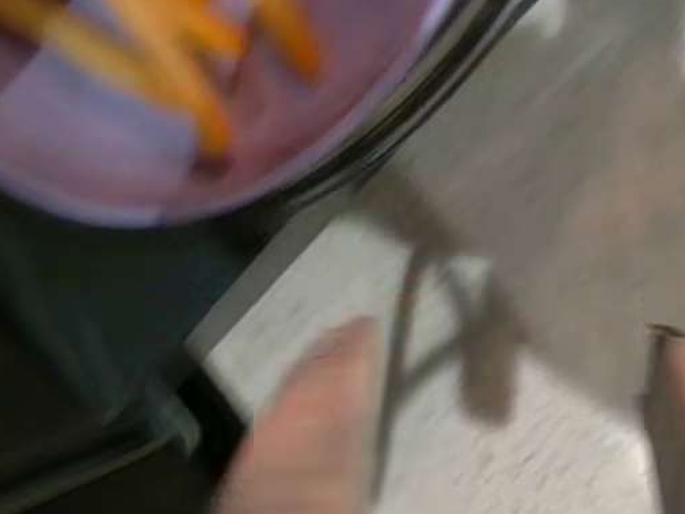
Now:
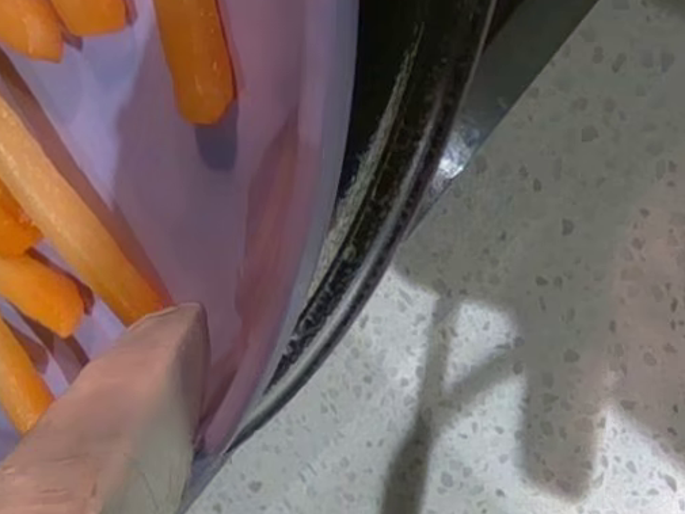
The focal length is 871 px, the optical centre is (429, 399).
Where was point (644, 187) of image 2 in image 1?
[653, 33]
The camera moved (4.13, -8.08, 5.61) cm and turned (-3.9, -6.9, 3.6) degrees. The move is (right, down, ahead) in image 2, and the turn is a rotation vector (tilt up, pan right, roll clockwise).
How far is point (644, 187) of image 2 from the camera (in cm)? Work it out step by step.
Same point in image 1: (653, 33)
Lens distortion: small
With the camera's turn undone = (653, 33) rotated by (3.9, 6.9, -3.6) degrees = (751, -73)
Disparity in y = -73 - 187 = -260 px
Pixels from centre = -73 - 399 = -472 px
Depth = (focal length · move down - pixels from centre · move ahead) / disparity = (871 · (-8.08) - (-472) · 5.61) / (-260) = (-7037.68 - (-2647.92)) / (-260) = -4389.76 / (-260) = 16.9 cm
